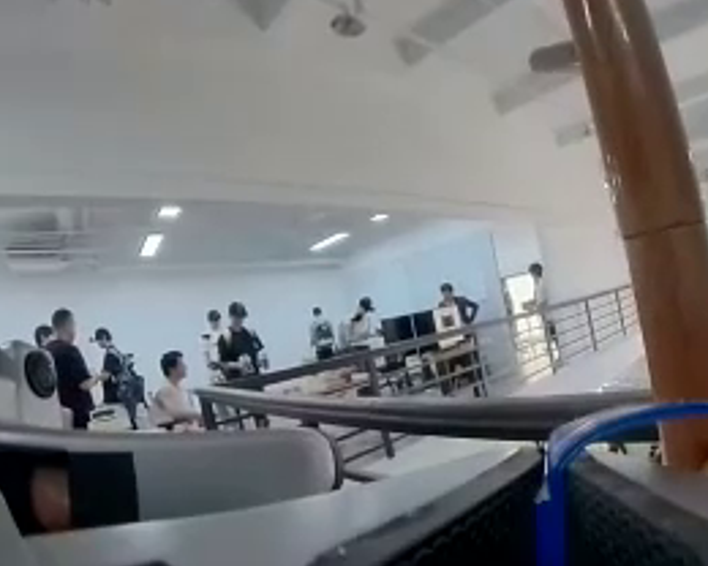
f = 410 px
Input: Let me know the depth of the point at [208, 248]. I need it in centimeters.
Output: Its depth is about 512.5 cm.
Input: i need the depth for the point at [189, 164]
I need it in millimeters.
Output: Approximately 3465 mm.
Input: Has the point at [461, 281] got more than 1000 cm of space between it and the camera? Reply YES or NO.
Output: NO
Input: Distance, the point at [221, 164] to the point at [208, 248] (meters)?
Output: They're about 1.748 m apart.
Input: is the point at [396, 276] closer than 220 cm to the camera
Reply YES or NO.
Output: NO
